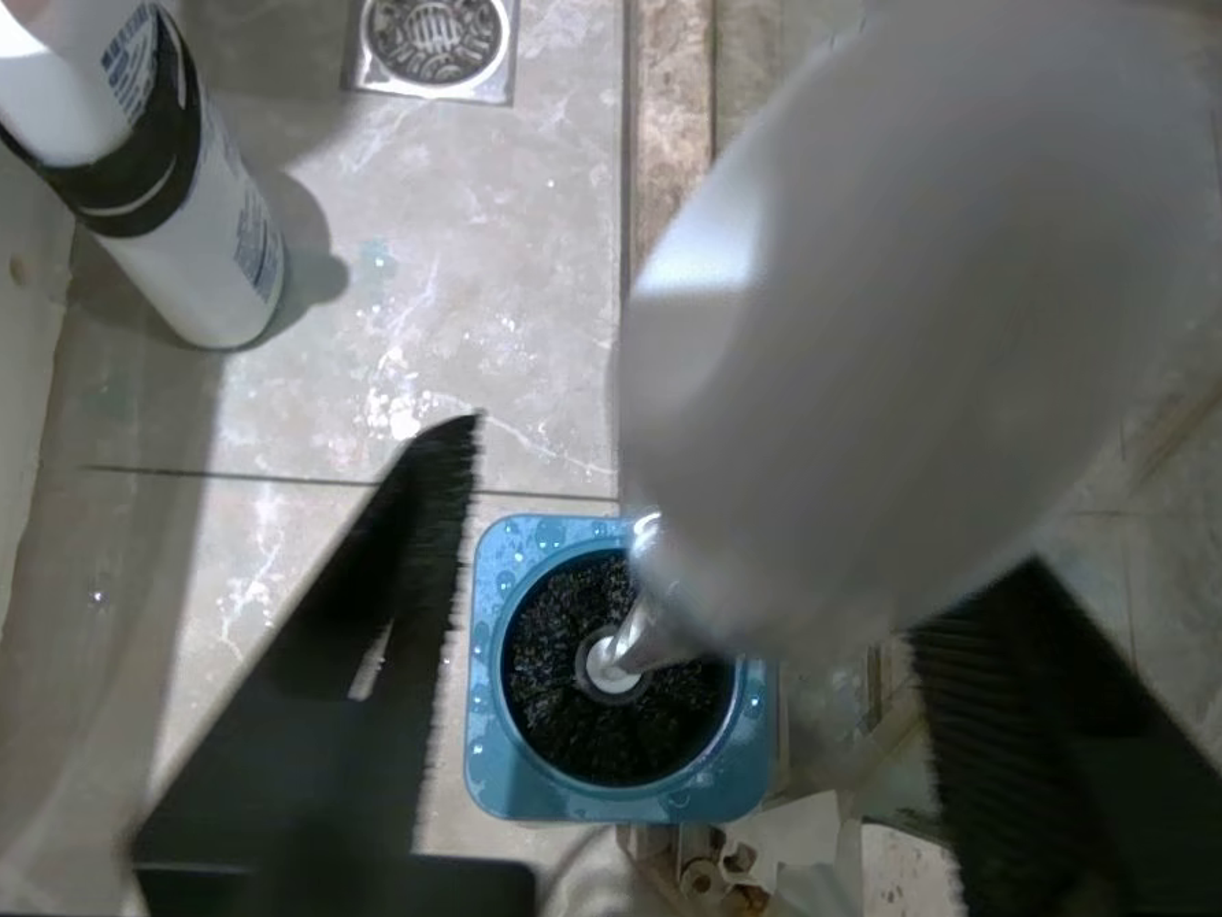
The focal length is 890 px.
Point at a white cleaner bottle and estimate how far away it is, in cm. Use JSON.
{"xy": [77, 70], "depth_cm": 27.7}
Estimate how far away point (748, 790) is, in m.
0.292
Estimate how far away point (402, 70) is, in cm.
53.1
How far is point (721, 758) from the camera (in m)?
0.293
